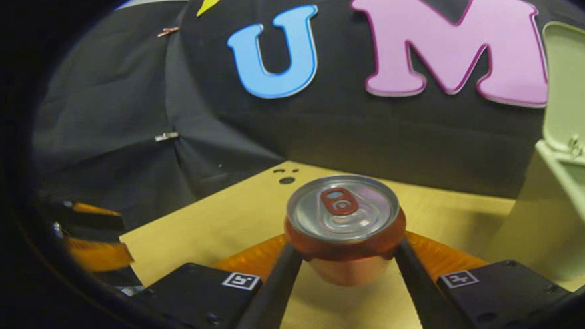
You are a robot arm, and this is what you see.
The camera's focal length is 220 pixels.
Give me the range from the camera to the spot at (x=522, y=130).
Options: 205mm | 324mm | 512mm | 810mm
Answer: 205mm
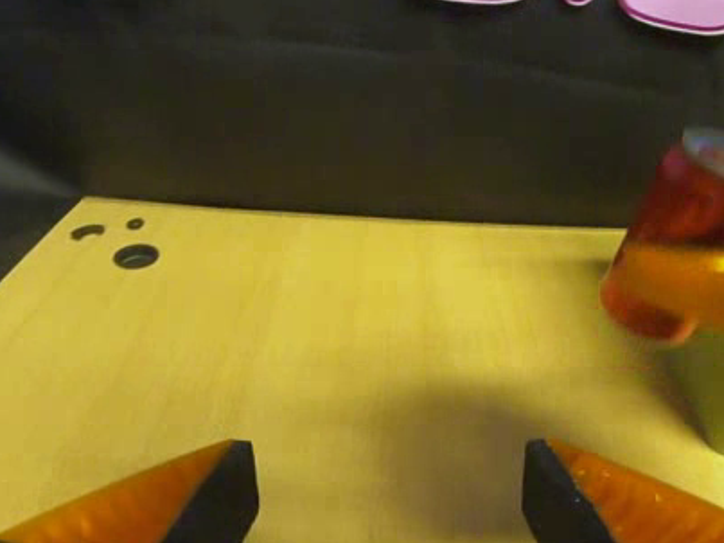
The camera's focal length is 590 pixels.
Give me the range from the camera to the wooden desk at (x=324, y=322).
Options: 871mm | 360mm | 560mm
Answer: 560mm
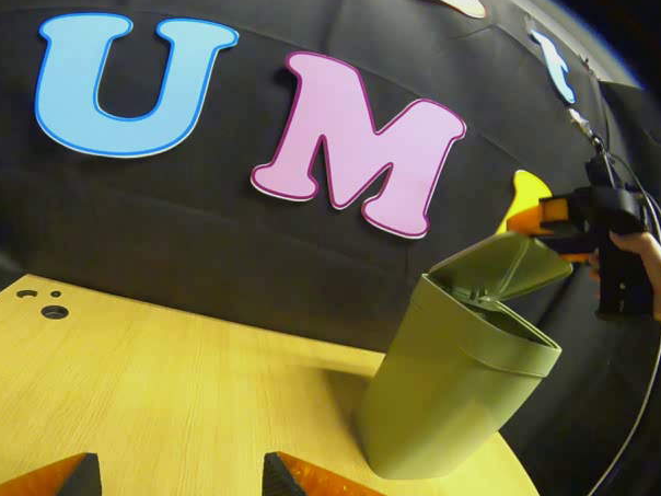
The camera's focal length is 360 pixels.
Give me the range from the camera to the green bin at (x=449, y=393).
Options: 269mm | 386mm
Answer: 386mm
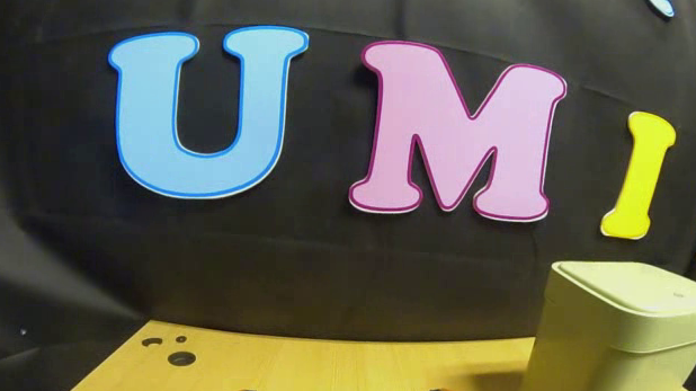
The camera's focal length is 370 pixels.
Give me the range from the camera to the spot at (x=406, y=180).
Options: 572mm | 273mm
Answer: 572mm
